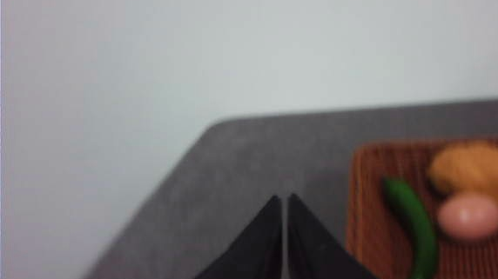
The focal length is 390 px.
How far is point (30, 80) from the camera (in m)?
0.791
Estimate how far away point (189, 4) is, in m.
0.731
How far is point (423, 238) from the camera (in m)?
0.346
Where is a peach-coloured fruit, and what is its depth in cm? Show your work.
Location: (469, 216)
Edge pixels: (468, 196), (472, 240)
Apparent size = √((472 − 468)² + (240 − 196)²) = 44 px
Actual size ≈ 3.9 cm
Depth = focal length × actual size / apparent size = 390 × 3.9 / 44 = 34.6 cm
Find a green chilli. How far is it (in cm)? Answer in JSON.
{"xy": [414, 237], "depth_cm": 35.5}
